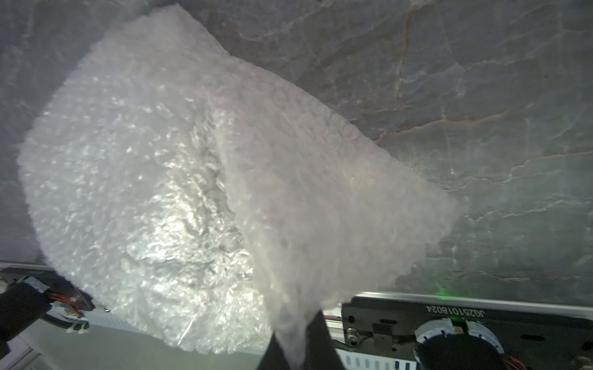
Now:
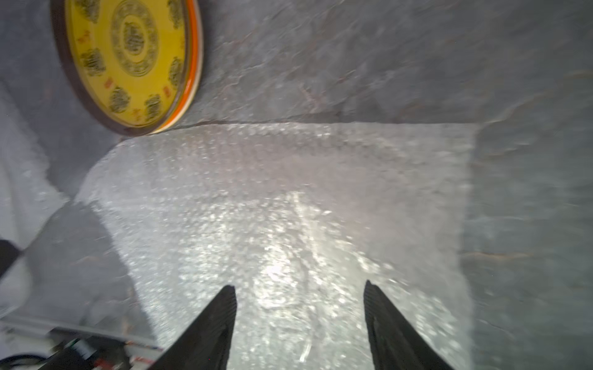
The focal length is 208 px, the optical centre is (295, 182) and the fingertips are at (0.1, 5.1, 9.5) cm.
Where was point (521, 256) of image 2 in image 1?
[497, 118]
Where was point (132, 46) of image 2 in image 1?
out of view
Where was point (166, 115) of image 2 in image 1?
out of view
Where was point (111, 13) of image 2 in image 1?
out of view
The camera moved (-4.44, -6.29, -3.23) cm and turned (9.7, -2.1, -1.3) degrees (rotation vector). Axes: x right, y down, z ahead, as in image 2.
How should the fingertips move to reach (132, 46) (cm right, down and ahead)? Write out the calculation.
Match in image 1: out of view, so can't triangulate
Estimated depth ≈ 17.7 cm
Right of the camera ≈ -13.9 cm
Down from the camera ≈ -10.8 cm
Offset = (right, down, depth) − fingertips = (-13.9, -10.8, 17.7) − (0.1, 5.1, 9.5) = (-14.0, -15.9, 8.2) cm
Would the fingertips close on that exact spot? no
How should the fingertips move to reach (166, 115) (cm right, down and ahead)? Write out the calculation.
Match in image 1: out of view, so can't triangulate
Estimated depth ≈ 17.7 cm
Right of the camera ≈ -11.0 cm
Down from the camera ≈ -5.3 cm
Offset = (right, down, depth) − fingertips = (-11.0, -5.3, 17.7) − (0.1, 5.1, 9.5) = (-11.1, -10.4, 8.2) cm
Would the fingertips close on that exact spot? no
